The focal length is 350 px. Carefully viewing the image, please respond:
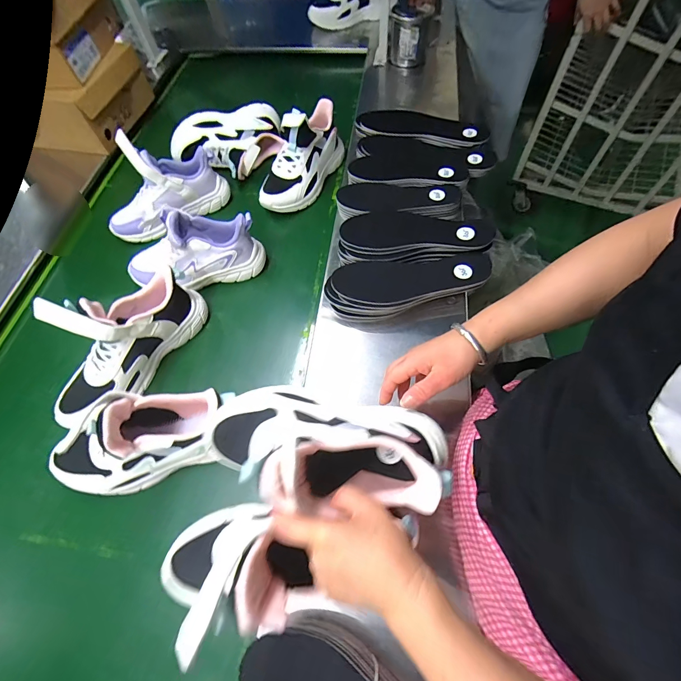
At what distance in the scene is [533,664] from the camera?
1.012 ft

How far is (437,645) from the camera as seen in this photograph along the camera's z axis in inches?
9.08

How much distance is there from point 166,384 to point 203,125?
0.55 metres

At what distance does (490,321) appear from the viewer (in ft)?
1.15

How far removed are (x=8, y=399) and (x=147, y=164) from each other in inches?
17.93

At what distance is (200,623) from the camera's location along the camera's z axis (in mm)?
255

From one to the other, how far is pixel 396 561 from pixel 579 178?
181.5 centimetres

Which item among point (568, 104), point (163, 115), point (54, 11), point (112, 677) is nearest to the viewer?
point (112, 677)

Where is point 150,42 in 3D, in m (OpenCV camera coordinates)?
(-0.530, -0.830, 0.964)

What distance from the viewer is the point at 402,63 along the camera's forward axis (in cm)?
91.6

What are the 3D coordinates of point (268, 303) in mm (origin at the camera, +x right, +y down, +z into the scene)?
(-128, -66, 614)

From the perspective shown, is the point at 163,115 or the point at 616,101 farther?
the point at 616,101

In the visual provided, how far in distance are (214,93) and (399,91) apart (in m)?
0.56

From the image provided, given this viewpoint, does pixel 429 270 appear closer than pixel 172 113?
Yes

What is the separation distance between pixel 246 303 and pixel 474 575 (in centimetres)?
50.2

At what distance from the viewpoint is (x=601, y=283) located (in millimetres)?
310

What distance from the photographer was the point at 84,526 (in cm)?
46.4

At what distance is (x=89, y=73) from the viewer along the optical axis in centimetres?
71.8

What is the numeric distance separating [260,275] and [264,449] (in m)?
0.38

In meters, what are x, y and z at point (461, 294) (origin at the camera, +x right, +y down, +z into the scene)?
(0.196, -0.074, 0.561)

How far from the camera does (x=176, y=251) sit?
0.58 m

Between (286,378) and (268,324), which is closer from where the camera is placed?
(286,378)

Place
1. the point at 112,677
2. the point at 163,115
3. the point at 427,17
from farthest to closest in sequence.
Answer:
the point at 163,115 → the point at 427,17 → the point at 112,677
